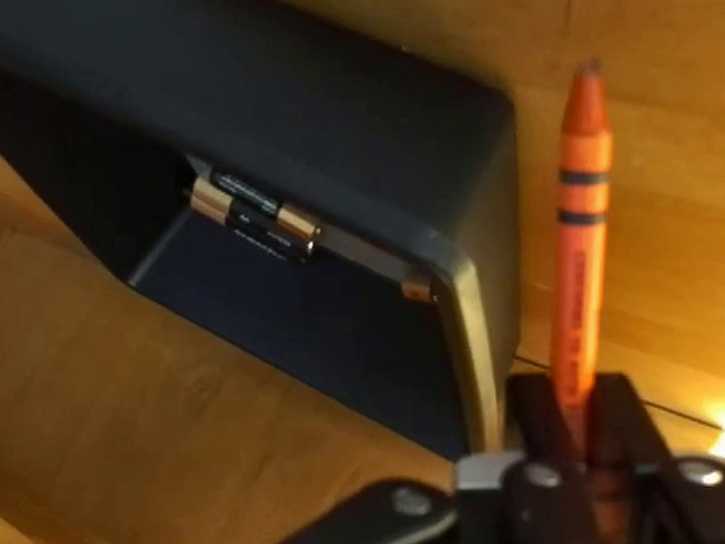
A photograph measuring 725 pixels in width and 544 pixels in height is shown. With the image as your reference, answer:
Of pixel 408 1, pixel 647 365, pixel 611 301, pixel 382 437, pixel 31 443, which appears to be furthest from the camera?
pixel 31 443

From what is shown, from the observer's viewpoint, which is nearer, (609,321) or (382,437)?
(609,321)

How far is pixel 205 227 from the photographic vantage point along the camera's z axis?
1.255ft

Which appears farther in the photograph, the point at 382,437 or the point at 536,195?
the point at 382,437

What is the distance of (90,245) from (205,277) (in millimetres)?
46

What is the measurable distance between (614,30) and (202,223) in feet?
0.771

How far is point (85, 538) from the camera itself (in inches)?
16.09

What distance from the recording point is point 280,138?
199mm

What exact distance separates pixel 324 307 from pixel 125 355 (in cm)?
21.1

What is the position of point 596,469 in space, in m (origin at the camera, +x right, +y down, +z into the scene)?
(0.036, 0.030, 0.142)

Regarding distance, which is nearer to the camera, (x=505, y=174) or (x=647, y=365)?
(x=505, y=174)

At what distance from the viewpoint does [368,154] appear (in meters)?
0.198

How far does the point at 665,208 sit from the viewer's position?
0.219m

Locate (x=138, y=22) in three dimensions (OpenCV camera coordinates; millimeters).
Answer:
(-52, -58, 225)

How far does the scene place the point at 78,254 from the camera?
589 millimetres

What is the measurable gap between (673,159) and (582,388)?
0.070 metres

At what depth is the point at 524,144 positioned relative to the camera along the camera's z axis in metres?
0.229

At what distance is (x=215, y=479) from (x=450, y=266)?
308 millimetres

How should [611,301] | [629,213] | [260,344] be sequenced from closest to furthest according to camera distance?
[629,213]
[611,301]
[260,344]

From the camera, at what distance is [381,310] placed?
35.0 cm

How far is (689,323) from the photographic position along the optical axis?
0.853 feet

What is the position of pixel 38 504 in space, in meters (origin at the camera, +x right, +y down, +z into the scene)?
(-0.150, 0.108, 0.438)

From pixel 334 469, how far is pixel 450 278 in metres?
0.268
